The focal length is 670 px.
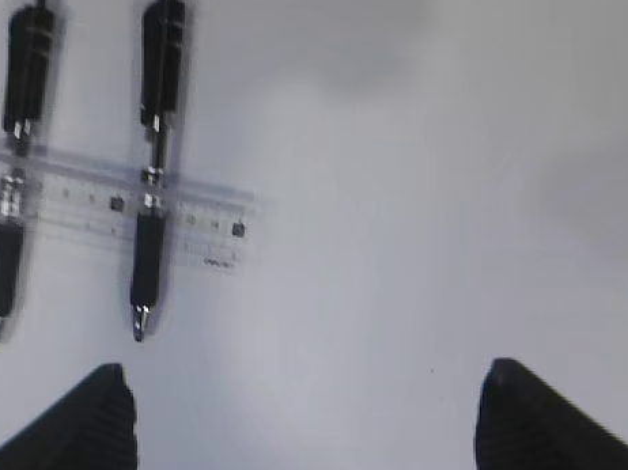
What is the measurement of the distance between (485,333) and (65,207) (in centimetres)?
19.1

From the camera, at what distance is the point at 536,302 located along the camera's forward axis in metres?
0.30

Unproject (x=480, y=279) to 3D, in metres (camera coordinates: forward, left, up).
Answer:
(0.300, -0.075, -0.020)

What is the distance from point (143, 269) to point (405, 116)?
0.13 metres

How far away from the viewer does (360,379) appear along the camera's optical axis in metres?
0.30

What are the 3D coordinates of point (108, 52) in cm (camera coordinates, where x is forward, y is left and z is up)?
(27.3, 8.4, 7.4)

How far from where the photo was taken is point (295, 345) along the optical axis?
0.976 feet

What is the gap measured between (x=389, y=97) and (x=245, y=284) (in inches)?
4.02

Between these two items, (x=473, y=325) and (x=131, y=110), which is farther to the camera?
(x=473, y=325)

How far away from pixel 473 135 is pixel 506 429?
20.5 cm

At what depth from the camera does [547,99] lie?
291 mm

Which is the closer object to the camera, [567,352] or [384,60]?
[384,60]

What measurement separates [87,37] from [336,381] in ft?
0.59

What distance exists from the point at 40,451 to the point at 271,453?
23.0cm

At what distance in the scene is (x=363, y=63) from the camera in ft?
0.93

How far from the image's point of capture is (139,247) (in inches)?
10.91

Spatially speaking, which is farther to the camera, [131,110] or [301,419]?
[301,419]

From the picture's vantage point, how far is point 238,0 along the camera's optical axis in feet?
0.90

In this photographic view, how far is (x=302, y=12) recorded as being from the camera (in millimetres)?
278

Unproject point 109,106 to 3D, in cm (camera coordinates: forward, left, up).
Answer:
(27.6, 8.4, 5.3)

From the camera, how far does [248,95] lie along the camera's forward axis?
28.1cm
